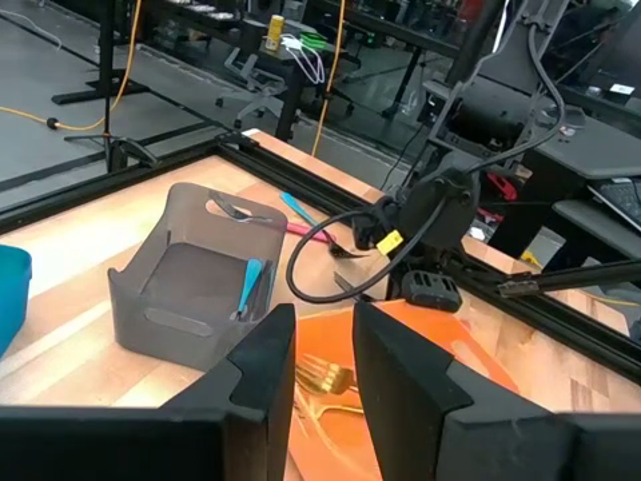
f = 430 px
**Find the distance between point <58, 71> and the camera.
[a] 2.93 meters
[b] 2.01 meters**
a

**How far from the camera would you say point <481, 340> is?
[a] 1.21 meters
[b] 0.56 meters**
b

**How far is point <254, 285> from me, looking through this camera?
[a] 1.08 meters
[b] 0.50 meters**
b

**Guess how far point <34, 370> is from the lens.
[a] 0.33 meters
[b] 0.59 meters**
a

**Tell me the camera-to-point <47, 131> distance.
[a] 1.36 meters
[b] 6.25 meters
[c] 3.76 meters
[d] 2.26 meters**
d

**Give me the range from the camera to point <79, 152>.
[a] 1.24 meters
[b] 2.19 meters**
b

